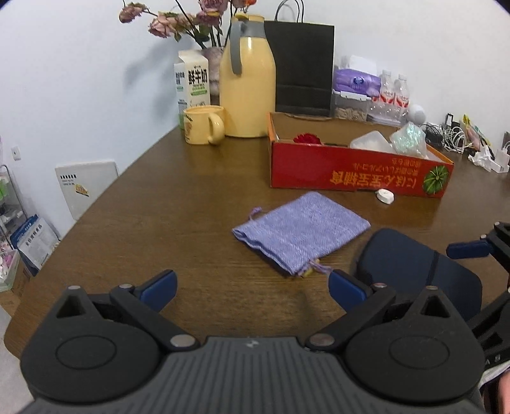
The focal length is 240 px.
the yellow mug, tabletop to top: 3 inches.
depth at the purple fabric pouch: 10 inches.
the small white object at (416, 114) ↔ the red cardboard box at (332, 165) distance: 25 inches.
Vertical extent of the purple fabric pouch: 1 inch.
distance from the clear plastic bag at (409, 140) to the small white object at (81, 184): 49 inches.
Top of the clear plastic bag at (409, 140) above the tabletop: 4 inches.
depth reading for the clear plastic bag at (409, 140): 12 inches.
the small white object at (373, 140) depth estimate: 14 inches.
